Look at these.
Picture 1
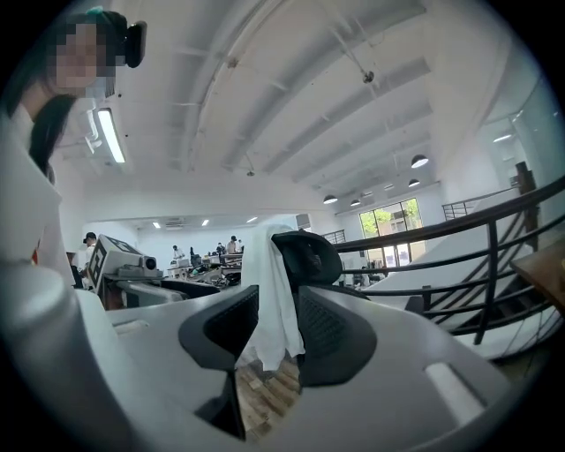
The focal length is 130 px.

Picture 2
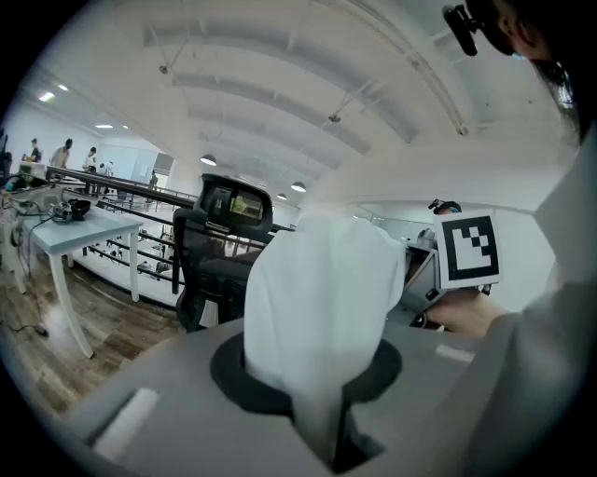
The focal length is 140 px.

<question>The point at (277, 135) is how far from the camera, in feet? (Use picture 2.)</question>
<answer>12.6ft</answer>
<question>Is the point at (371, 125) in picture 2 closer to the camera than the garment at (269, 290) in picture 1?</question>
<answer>Nope</answer>
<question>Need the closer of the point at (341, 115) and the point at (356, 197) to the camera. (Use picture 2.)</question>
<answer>The point at (341, 115)</answer>
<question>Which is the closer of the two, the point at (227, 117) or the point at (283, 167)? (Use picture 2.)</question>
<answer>The point at (227, 117)</answer>
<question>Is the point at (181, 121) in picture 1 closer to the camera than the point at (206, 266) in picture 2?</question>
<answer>Nope</answer>
